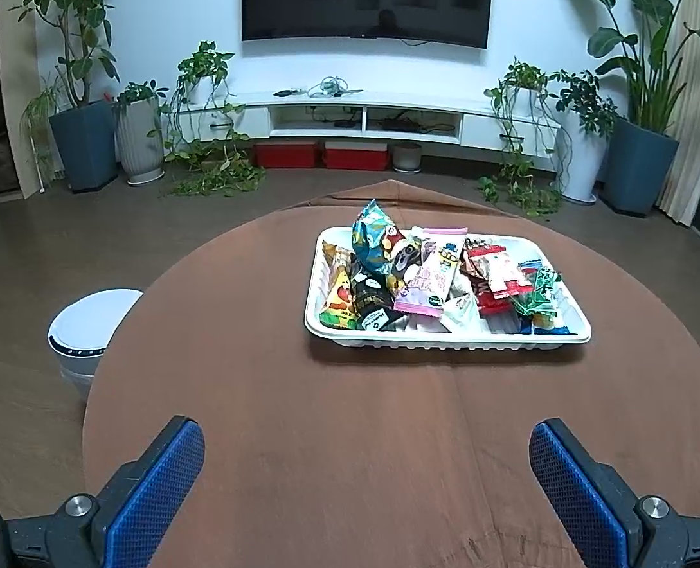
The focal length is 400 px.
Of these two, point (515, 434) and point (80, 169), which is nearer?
point (515, 434)

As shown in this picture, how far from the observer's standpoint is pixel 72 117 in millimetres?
1825

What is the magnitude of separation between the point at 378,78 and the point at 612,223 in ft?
5.006

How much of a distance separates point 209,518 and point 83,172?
2578 mm

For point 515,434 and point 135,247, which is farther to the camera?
point 135,247

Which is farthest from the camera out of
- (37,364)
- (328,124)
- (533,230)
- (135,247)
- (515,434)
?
(328,124)

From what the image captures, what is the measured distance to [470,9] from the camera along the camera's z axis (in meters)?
1.682

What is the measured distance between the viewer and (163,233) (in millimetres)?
1576

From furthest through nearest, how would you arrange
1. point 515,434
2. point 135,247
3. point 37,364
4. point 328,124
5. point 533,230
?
point 328,124 > point 135,247 > point 37,364 > point 533,230 > point 515,434

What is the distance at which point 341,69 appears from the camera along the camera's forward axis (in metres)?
2.007

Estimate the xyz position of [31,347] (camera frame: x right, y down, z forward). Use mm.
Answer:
(-1091, 189, 1009)

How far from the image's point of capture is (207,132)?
2.079 m

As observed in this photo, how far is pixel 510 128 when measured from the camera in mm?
1862

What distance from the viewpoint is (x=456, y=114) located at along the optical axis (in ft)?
6.347

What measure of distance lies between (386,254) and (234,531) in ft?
0.925

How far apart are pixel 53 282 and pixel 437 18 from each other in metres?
2.246

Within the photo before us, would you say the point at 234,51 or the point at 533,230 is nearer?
the point at 533,230

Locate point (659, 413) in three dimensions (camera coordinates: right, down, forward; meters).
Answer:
(0.267, 0.107, 0.250)

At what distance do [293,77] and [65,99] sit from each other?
1.667 metres

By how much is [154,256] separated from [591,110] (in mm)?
2252

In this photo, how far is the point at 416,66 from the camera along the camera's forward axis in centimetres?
194.7

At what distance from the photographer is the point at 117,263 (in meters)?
1.401

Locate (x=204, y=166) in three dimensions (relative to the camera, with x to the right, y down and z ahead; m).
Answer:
(-0.869, -0.710, 2.176)
